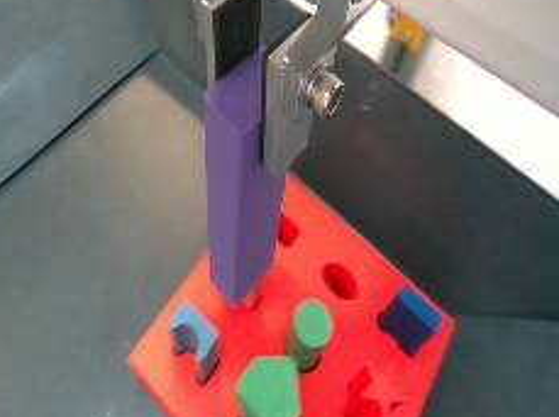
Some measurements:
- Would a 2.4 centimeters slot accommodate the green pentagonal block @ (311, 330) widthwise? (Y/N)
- N
